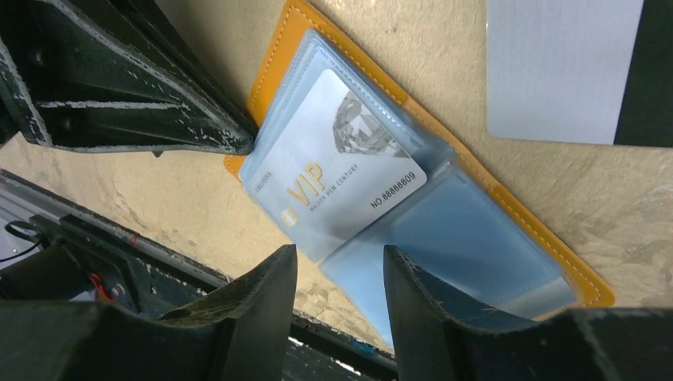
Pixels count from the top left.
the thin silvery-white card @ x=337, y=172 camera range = 14 cm.
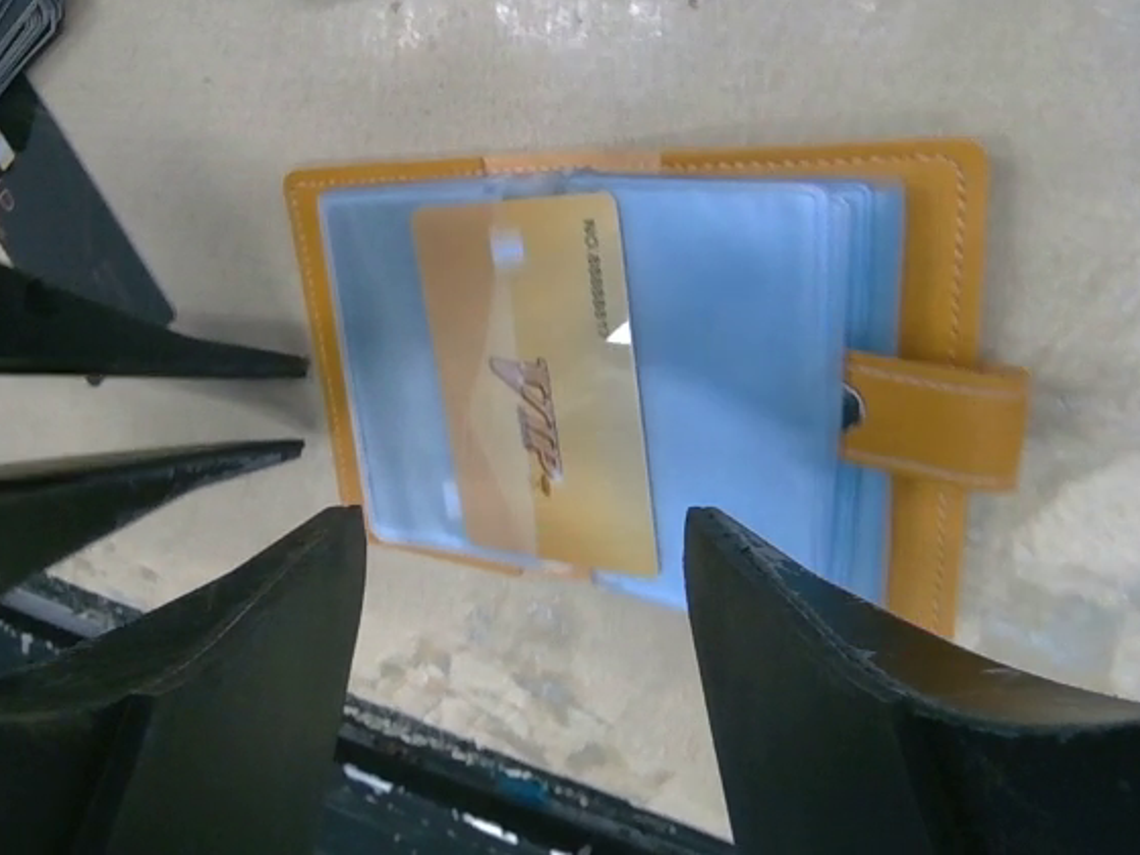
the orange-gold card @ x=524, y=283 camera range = 19 cm.
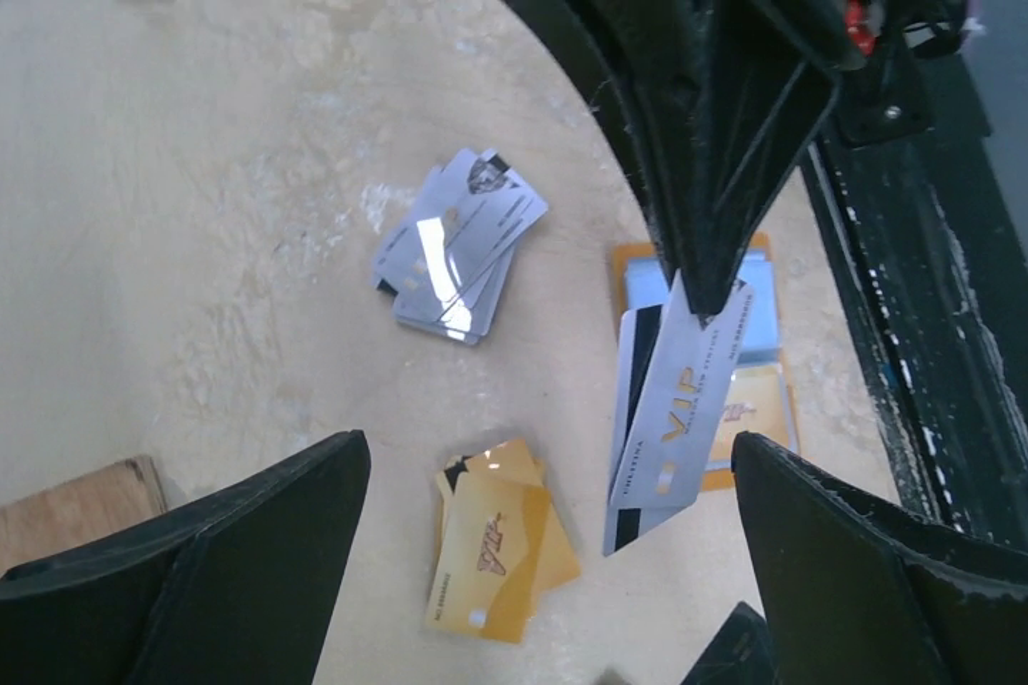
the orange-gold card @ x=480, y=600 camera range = 34 cm.
